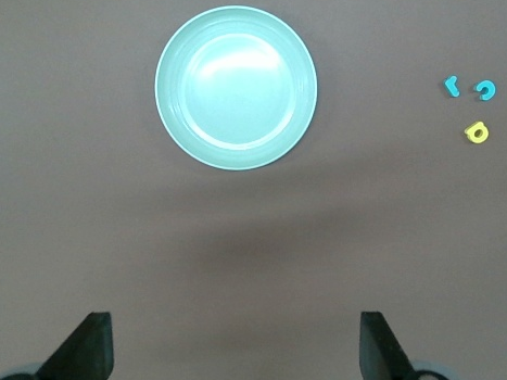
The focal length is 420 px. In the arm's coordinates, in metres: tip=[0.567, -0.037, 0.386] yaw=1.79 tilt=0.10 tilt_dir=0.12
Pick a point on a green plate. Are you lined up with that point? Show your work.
Green plate: pixel (235, 81)
Spot straight below the gripper: (258, 154)
Offset right in the picture ≈ -0.028 m
Offset up in the picture ≈ 0.091 m
Picture right, in the arm's axes = (cos(yaw), sin(yaw)) = (cos(1.79), sin(1.79)) = (-0.217, 0.976)
Picture up, in the arm's axes = (-sin(yaw), cos(yaw)) = (-0.976, -0.217)
Move = offset right · picture right + offset up · picture up = -0.028 · (-0.217, 0.976) + 0.091 · (-0.976, -0.217) = (-0.083, -0.047) m
Goal = tip + move = (0.567, -0.037) + (-0.083, -0.047) = (0.484, -0.084) m
Length of the move = √((-0.083)² + (-0.047)²) = 0.095 m
Lined up (within 0.02 m)? 0.095 ≥ 0.02, so no
